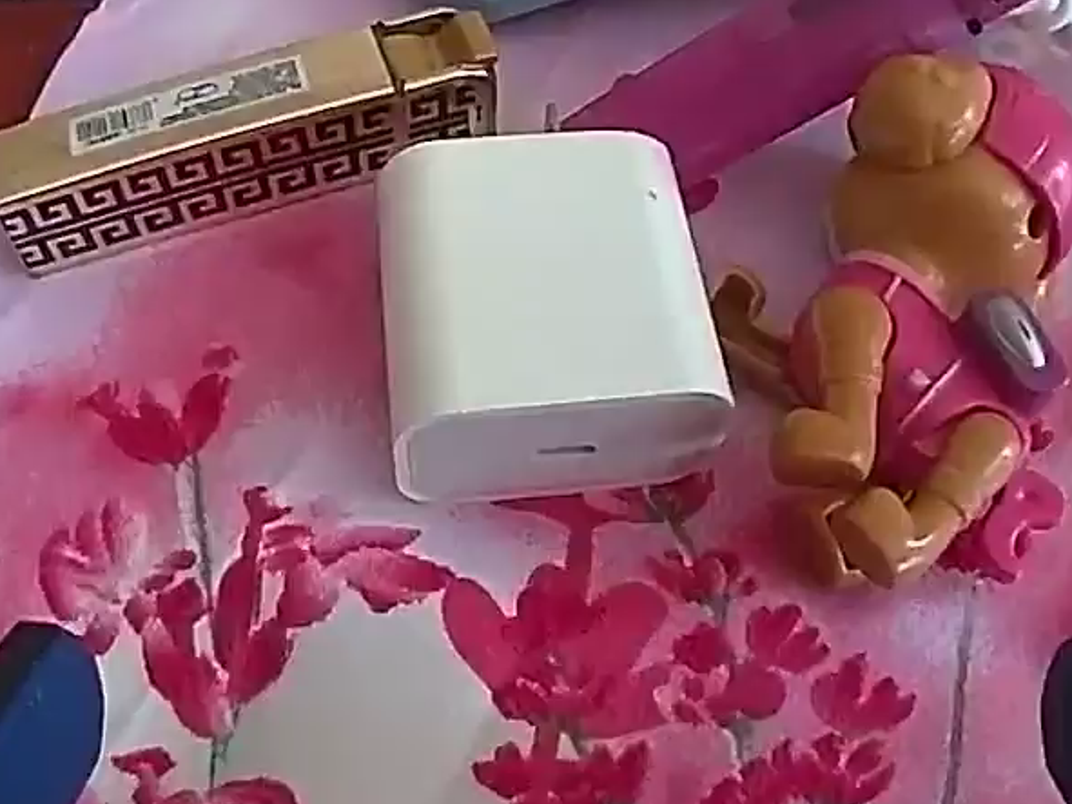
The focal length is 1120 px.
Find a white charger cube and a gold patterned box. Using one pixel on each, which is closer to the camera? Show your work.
White charger cube: at (554, 356), depth: about 13.0 cm
Gold patterned box: at (302, 120), depth: about 15.7 cm
Compare the depths: 13.0 < 15.7
Answer: white charger cube
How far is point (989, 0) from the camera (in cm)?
14.4
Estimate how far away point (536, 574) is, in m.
0.14
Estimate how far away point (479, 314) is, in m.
0.13
